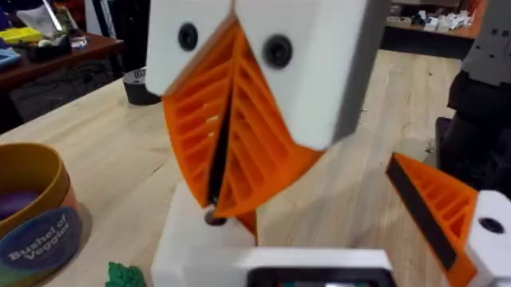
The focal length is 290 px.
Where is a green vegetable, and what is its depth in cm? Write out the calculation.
Pixel: (124, 274)
Opposite edges: (108, 274), (143, 274)
Apparent size = 143 - 108 = 35 px
Actual size ≈ 3.3 cm
Distance from the camera = focal length · actual size / apparent size = 290 · 3.3 / 35 = 27.3 cm
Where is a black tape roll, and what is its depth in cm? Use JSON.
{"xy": [140, 86], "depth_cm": 59.1}
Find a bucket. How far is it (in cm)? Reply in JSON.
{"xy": [40, 155], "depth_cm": 33.6}
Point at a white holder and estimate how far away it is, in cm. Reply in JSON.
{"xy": [188, 240], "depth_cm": 12.0}
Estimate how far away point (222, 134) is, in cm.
14.5
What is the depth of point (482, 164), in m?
0.406
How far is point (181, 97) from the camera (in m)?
0.149
